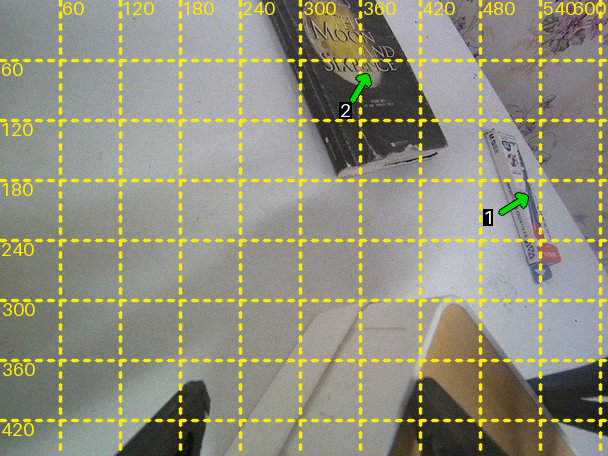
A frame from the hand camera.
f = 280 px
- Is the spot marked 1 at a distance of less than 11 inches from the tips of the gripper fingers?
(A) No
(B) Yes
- A
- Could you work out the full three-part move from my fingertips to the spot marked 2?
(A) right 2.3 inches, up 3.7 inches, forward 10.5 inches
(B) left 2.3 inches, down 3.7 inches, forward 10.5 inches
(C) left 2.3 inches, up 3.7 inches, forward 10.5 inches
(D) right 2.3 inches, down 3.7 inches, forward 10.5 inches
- A
